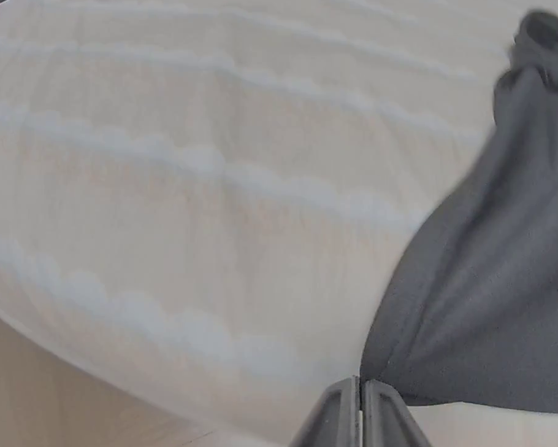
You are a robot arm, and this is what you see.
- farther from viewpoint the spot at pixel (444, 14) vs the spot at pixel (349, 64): spot at pixel (444, 14)
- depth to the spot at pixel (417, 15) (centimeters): 25.3
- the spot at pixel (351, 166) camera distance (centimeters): 15.6
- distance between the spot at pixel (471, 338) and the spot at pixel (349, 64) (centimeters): 18.7
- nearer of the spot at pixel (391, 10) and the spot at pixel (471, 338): spot at pixel (471, 338)
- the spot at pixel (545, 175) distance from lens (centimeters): 13.5
